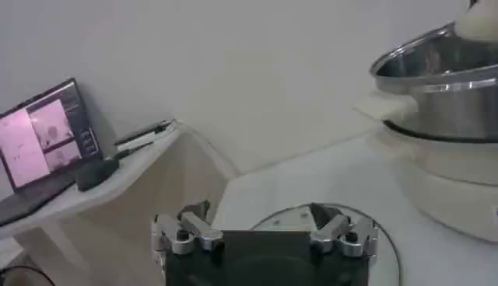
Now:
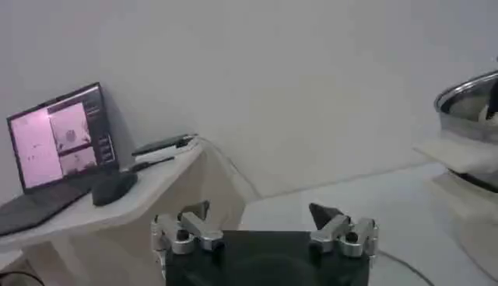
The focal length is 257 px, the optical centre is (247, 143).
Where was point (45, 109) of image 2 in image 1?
[24, 110]
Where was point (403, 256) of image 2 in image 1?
[358, 206]
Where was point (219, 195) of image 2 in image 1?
[202, 175]
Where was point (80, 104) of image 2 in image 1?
[58, 101]
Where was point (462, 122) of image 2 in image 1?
[384, 79]
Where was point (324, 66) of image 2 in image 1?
[285, 43]
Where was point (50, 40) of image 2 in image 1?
[19, 39]
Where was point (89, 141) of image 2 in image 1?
[71, 135]
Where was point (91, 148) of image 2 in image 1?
[74, 142]
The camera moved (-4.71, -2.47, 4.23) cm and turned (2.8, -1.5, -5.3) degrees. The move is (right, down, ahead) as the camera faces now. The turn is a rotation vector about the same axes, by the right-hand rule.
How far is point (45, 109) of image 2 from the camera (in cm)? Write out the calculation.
Match in image 1: (24, 110)
Lens distortion: small
With the camera's turn undone = (24, 110) rotated by (-2.8, 1.5, 5.3) degrees = (40, 104)
Shift in x = 40 - 45 = -5 px, too small to triangulate
Depth ≈ 76.1 cm
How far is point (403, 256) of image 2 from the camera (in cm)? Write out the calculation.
Match in image 1: (358, 206)
Lens distortion: small
With the camera's turn undone = (358, 206) rotated by (-2.8, 1.5, 5.3) degrees = (361, 231)
Shift in x = 361 - 403 = -42 px
Pixels from centre = 361 - 247 = 114 px
Depth = (focal length · move right - pixels from centre · move ahead) / shift = (257 · (-4.71) - 114 · 4.23) / (-42) = (-1210.47 - 482.22) / (-42) = -1692.69 / (-42) = 40.3 cm
